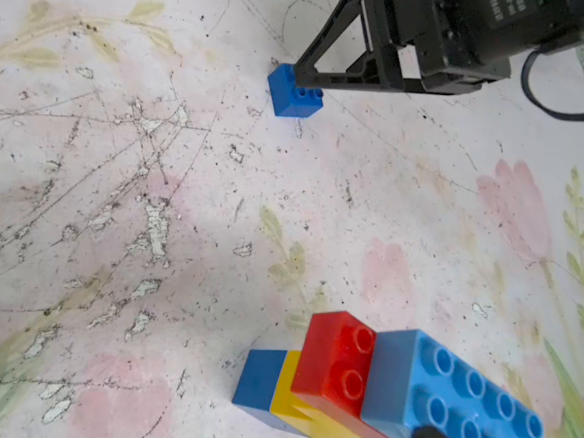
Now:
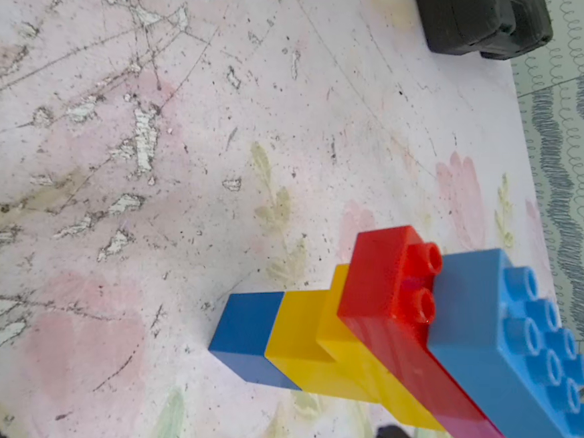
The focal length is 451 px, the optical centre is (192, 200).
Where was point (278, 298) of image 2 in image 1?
[283, 355]
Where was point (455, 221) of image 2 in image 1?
[508, 233]
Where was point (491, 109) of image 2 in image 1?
[548, 101]
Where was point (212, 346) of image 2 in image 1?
[235, 399]
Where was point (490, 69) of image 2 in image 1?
[540, 60]
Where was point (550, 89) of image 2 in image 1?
out of view
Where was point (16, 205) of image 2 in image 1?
[55, 308]
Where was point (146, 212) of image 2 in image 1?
[164, 292]
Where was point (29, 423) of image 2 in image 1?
out of view
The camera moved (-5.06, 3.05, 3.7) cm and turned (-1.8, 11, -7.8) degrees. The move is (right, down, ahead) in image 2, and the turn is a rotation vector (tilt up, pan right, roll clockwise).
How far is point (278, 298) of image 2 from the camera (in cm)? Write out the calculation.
Match in image 1: (283, 355)
Lens distortion: small, but non-square pixels can throw off triangulation
Depth ≈ 21.7 cm
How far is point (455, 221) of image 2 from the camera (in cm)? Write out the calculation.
Match in image 1: (508, 233)
Lens distortion: small
Without the rotation = (508, 233) rotated by (1.8, -11, 7.8) degrees = (387, 249)
Shift in x = 387 − 455 = -68 px
Pixels from centre = 387 − 192 = 195 px
Depth = (focal length × move right − pixels from centre × move ahead) ÷ shift = (451 × (-5.06) − 195 × 3.7) ÷ (-68) = (-2282.06 − 721.5) ÷ (-68) = -3003.56 ÷ (-68) = 44.2 cm
